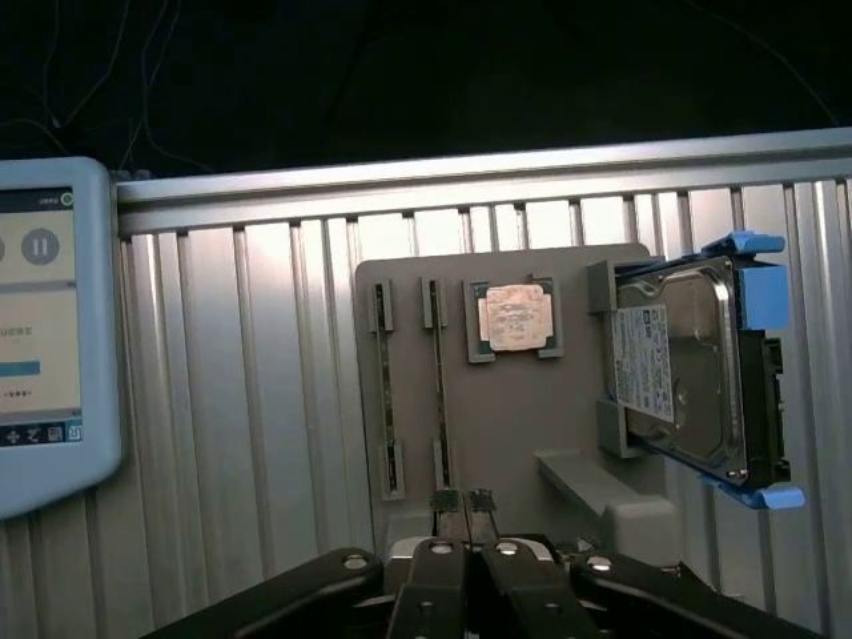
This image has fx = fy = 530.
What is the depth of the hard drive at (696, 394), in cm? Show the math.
Real size ≈ 10.3 cm
Opposite edges: (687, 259), (702, 472)
Apparent size = √((702 - 687)² + (472 - 259)²) = 214 px
Distance from the camera = focal length · real size / apparent size = 530 · 10.3 / 214 = 25.5 cm
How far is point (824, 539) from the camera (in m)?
0.378
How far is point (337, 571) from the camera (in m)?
0.093
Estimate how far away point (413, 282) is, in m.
0.364
